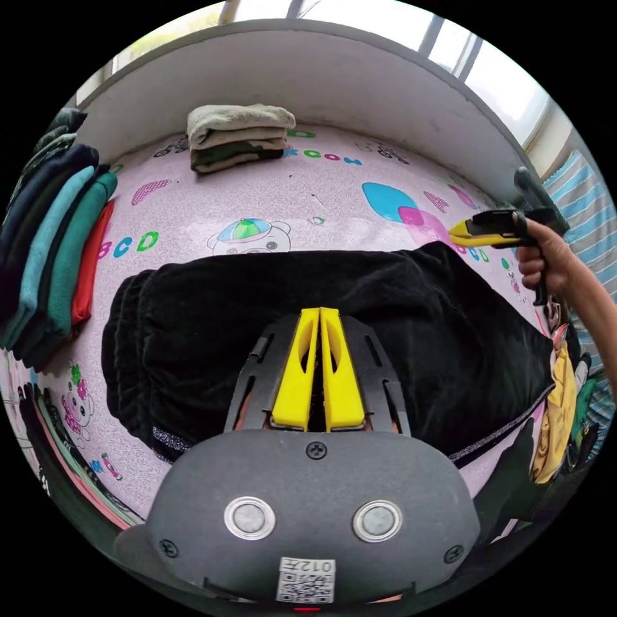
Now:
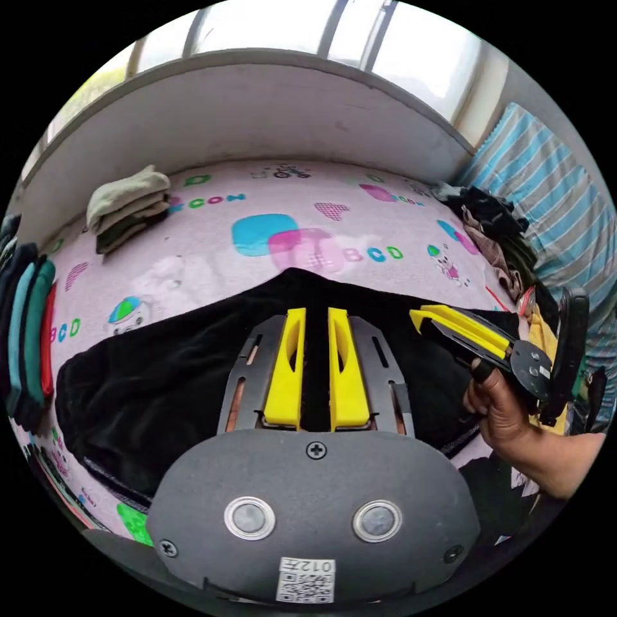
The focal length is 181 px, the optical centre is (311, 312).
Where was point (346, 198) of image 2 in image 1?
[442, 193]
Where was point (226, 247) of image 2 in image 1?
[363, 204]
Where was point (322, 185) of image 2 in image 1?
[422, 175]
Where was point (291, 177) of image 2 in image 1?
[393, 158]
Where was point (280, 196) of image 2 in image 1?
[393, 174]
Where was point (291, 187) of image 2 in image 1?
[398, 169]
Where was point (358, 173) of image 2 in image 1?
[443, 173]
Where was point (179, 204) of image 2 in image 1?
[292, 149]
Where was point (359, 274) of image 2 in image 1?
hidden
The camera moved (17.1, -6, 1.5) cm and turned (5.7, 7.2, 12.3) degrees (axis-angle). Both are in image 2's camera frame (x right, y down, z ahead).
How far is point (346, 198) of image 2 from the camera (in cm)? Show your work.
Match in image 1: (442, 193)
Lens distortion: too large to triangulate
Depth by eye ≈ 47.2 cm
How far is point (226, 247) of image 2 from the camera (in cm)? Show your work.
Match in image 1: (363, 204)
Lens distortion: too large to triangulate
Depth by eye ≈ 29.8 cm
